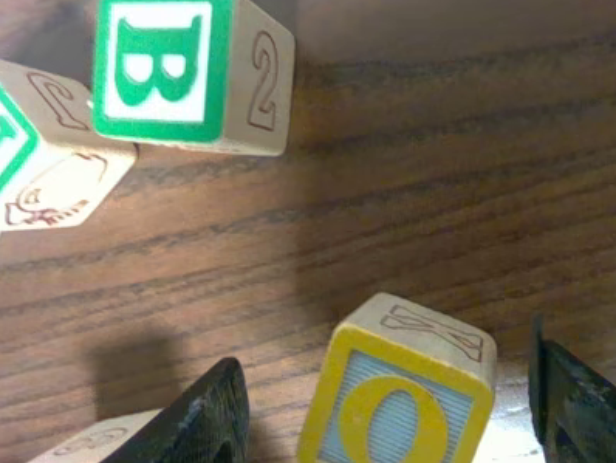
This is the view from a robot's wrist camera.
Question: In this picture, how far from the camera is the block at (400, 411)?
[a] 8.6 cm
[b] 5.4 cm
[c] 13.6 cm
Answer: [a]

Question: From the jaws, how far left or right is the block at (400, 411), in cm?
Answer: 0.4 cm to the right

